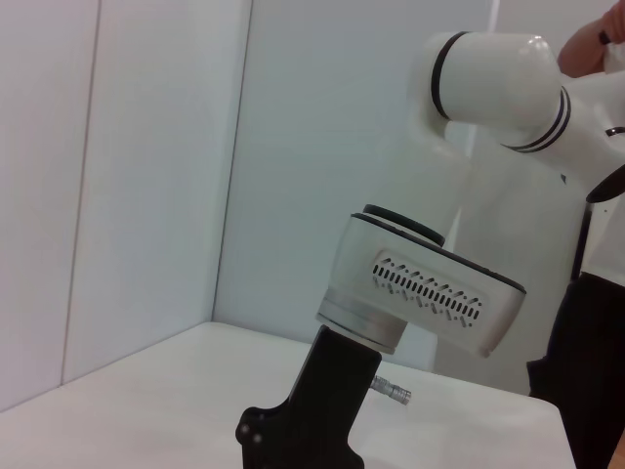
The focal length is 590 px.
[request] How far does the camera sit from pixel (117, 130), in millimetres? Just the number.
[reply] 708
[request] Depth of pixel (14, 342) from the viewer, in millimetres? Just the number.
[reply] 614
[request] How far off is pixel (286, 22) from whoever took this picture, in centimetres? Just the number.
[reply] 97.5
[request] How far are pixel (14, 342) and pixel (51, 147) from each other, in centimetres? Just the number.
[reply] 20.3
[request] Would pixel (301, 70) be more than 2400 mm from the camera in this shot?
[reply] No.
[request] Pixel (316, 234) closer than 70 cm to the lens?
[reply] No.
